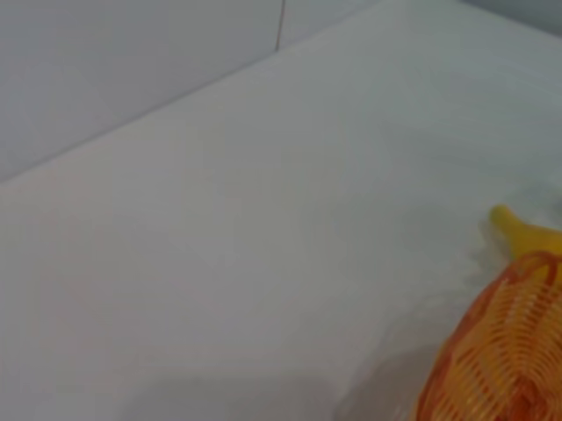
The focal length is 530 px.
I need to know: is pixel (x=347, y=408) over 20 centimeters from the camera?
yes

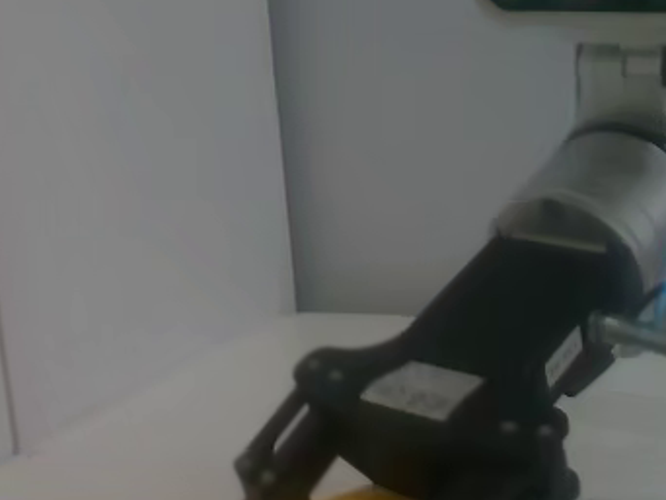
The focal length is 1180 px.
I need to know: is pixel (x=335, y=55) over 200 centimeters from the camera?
no

